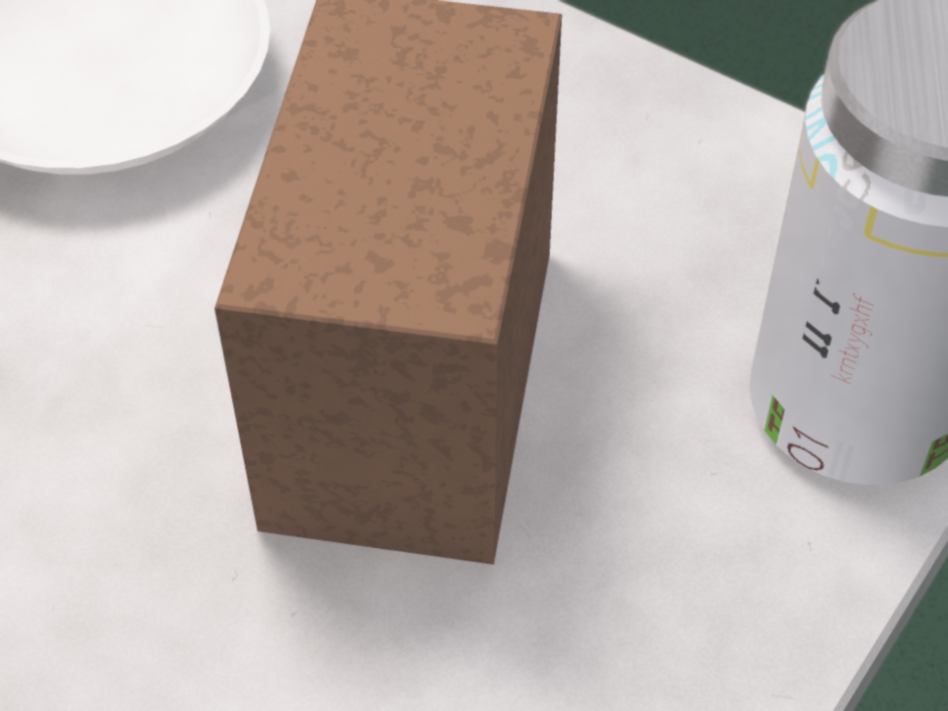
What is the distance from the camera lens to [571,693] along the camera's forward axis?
0.432 metres

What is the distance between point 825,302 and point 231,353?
14.4cm

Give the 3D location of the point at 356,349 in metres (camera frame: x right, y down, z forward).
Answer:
(-0.027, -0.001, 0.389)

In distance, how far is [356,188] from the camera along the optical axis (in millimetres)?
407

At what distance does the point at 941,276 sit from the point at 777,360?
2.60 inches

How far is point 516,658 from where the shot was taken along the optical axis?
438mm

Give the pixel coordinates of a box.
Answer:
(395, 275)

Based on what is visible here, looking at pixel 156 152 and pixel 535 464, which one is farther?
pixel 156 152

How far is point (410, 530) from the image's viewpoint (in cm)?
44.7

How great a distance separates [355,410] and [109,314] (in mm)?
130

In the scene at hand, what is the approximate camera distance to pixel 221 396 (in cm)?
48.9

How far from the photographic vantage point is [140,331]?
504mm

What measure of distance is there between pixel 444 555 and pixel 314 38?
0.458 ft

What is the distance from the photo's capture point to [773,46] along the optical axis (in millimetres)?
1811

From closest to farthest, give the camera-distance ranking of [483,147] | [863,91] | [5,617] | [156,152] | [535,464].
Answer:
[863,91] < [483,147] < [5,617] < [535,464] < [156,152]

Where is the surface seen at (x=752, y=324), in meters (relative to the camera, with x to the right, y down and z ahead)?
(0.083, -0.009, 0.505)

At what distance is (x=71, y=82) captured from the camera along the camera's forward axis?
0.563 metres

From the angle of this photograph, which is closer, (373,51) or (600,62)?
(373,51)
